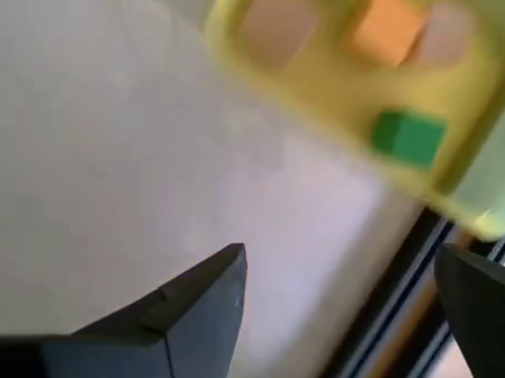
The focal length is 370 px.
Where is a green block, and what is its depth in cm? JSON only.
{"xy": [407, 135], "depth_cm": 20.8}
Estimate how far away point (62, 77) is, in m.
0.186
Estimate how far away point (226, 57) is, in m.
0.205
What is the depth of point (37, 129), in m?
0.189
